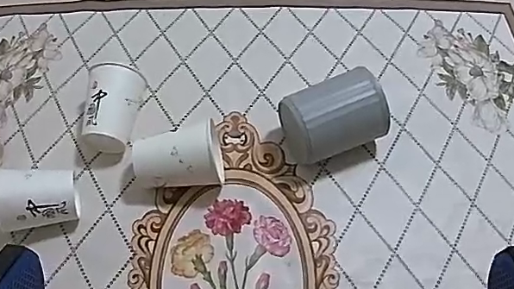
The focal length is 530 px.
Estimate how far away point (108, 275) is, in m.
0.517
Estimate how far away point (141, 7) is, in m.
0.768
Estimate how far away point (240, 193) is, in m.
0.581
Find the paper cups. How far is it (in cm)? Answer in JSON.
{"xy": [178, 152], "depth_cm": 54.2}
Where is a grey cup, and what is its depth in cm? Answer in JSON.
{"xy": [333, 126], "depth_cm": 55.5}
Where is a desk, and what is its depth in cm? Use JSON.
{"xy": [443, 202], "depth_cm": 57.2}
